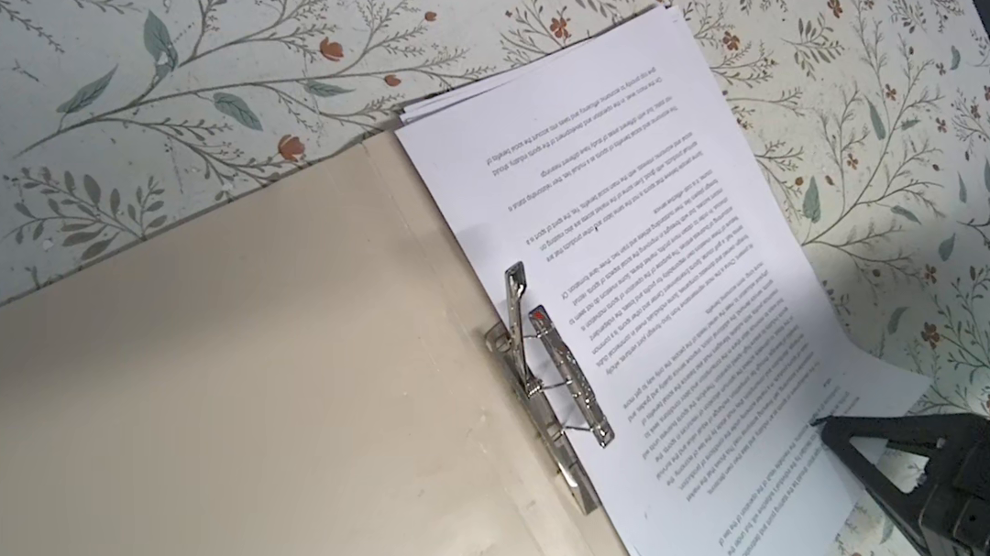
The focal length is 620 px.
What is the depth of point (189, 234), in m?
0.257
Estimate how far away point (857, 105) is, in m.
0.477
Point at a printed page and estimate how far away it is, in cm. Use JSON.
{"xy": [595, 175], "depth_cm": 35.2}
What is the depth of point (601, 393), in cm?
32.3
